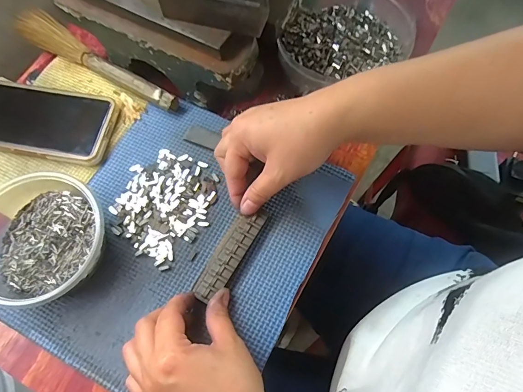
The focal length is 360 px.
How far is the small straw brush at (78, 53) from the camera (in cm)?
39.4
